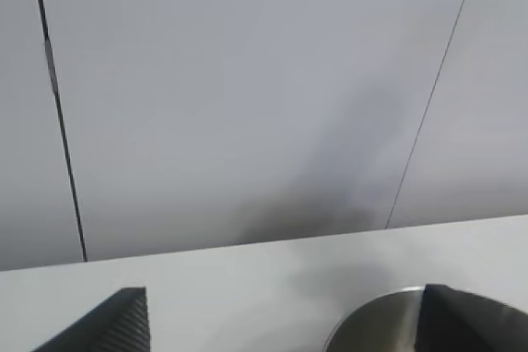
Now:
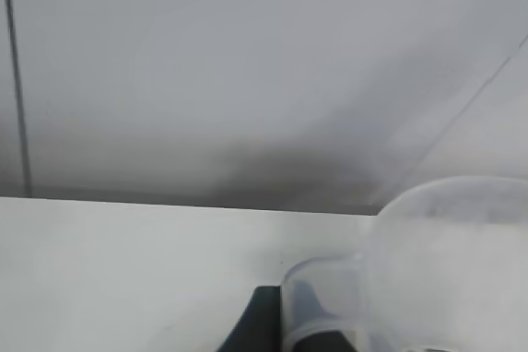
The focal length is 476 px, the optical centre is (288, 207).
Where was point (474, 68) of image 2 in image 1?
[438, 64]
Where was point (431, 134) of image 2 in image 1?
[424, 130]
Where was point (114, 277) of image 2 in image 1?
[186, 288]
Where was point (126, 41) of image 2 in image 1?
[164, 103]
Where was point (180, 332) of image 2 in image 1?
[247, 318]
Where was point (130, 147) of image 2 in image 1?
[180, 194]
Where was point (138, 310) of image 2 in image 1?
[210, 308]
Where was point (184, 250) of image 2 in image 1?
[238, 261]
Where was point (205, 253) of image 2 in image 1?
[255, 261]
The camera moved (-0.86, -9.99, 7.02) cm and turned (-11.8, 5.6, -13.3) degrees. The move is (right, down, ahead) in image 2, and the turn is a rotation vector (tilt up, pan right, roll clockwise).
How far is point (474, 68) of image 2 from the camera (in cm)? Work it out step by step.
Match in image 1: (438, 64)
Lens distortion: small
Without the rotation = (438, 64) rotated by (11.8, -5.6, 13.3) degrees = (440, -8)
Disparity in y = -8 - 68 = -76 px
Pixels from centre = -8 - 207 = -215 px
Depth = (focal length * move down - pixels from centre * move ahead) / disparity = (476 * (-9.99) - (-215) * 7.02) / (-76) = (-4755.24 - (-1509.3)) / (-76) = -3245.94 / (-76) = 42.7 cm
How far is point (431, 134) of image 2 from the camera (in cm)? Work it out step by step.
Match in image 1: (424, 130)
Lens distortion: small
Without the rotation = (424, 130) rotated by (11.8, -5.6, 13.3) degrees = (406, 58)
Disparity in y = 58 - 134 = -76 px
Pixels from centre = 58 - 207 = -149 px
Depth = (focal length * move down - pixels from centre * move ahead) / disparity = (476 * (-9.99) - (-149) * 7.02) / (-76) = (-4755.24 - (-1045.98)) / (-76) = -3709.26 / (-76) = 48.8 cm
